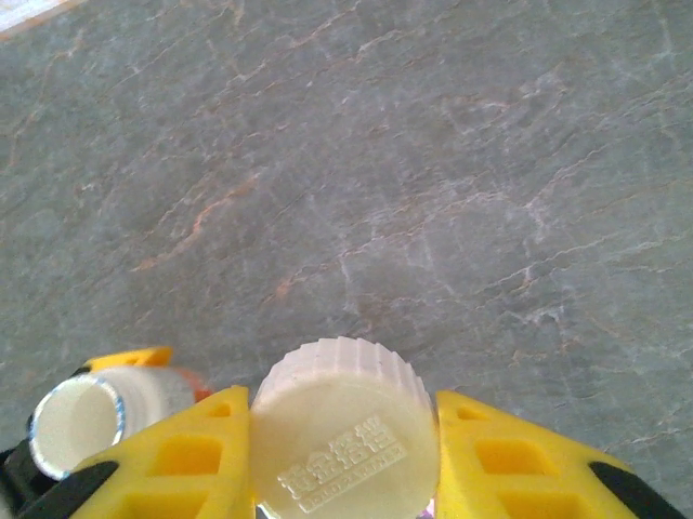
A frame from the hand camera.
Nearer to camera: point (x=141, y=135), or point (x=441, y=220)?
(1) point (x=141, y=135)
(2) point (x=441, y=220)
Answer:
(2) point (x=441, y=220)
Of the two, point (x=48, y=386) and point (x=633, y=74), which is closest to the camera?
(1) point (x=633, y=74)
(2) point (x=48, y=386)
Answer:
(1) point (x=633, y=74)
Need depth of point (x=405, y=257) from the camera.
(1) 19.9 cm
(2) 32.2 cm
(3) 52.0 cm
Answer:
(2) 32.2 cm
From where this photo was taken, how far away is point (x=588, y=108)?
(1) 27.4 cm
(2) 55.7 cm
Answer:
(1) 27.4 cm
